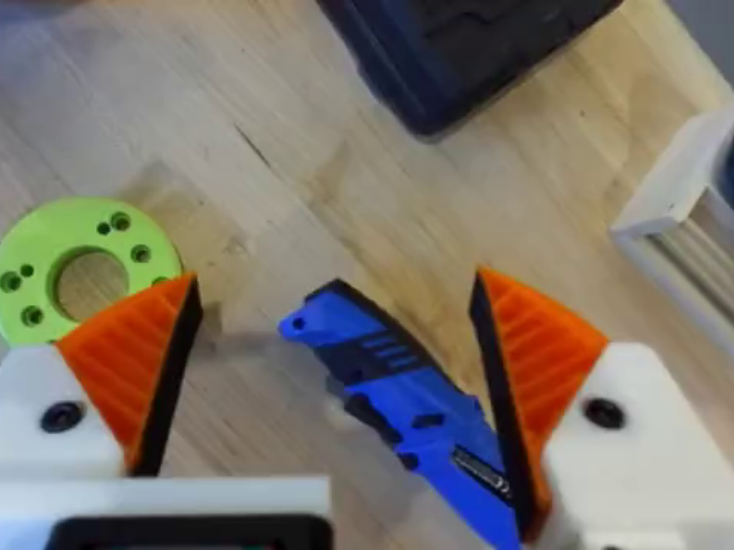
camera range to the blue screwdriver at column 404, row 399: 0.289 m
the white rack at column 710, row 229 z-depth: 0.347 m
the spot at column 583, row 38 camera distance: 0.395 m
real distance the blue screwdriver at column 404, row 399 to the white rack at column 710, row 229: 0.213 m
